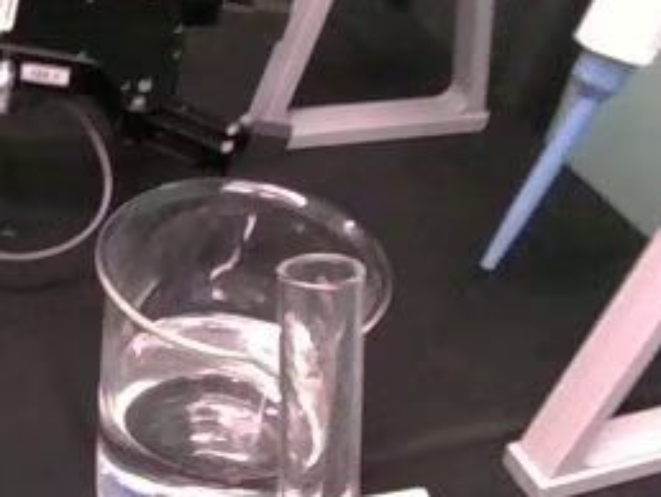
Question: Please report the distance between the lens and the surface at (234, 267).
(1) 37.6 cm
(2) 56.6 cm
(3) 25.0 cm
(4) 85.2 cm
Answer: (1)

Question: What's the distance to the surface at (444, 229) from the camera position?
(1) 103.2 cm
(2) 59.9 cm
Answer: (2)

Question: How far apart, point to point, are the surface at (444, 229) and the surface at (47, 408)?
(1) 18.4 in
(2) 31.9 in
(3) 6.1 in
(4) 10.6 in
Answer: (4)

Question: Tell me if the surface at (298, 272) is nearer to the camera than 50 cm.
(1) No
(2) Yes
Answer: (2)

